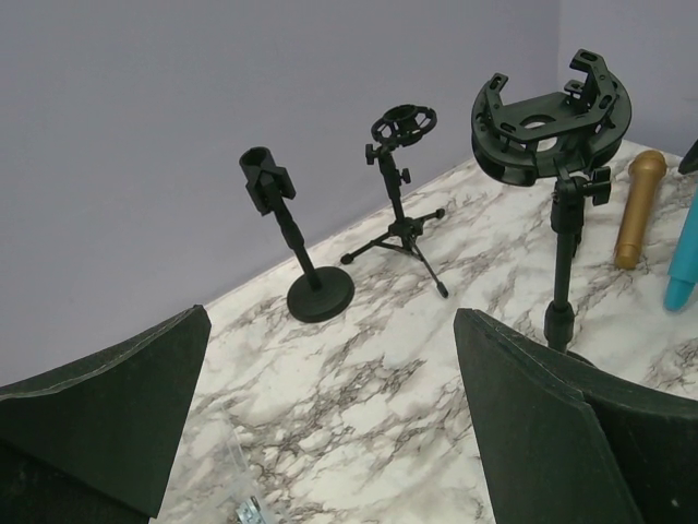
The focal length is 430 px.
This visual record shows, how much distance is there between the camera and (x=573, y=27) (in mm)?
784

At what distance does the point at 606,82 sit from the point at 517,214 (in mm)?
425

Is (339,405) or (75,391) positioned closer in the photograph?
(75,391)

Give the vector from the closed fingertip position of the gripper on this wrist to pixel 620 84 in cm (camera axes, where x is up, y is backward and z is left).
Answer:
(14.5, -14.2, -19.1)

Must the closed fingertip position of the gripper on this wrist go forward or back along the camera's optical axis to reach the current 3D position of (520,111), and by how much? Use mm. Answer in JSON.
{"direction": "forward", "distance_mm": 193}

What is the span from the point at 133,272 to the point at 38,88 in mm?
276

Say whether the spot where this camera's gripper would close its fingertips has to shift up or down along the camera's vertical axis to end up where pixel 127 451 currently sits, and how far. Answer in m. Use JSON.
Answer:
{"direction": "down", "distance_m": 0.024}

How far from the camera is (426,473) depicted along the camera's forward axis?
1.452ft

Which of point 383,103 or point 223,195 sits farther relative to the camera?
point 383,103

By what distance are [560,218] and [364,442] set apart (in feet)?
1.074

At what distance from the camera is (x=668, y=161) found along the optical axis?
69.6 cm

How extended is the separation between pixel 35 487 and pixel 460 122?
84.6 centimetres

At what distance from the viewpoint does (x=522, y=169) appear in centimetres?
29.7

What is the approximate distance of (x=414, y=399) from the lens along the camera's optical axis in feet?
1.669

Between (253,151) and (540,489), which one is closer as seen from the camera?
(540,489)

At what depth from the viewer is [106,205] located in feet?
1.966

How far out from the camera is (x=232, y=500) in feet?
1.563

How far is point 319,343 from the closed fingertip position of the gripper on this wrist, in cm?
47.4

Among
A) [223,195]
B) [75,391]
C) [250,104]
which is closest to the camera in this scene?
[75,391]

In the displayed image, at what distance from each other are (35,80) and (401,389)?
1.867 ft

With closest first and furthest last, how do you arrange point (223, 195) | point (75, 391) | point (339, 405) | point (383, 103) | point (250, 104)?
point (75, 391)
point (339, 405)
point (250, 104)
point (223, 195)
point (383, 103)

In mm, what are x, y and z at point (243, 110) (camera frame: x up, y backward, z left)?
(228, -621, 158)

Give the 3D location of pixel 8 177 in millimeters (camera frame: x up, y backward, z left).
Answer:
(113, -530, 432)

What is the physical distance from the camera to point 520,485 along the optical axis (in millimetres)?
93

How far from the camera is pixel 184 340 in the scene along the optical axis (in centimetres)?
13.1

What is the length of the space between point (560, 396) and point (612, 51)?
0.887m

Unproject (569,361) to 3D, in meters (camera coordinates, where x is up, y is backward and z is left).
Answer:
(-0.021, -0.094, -0.048)
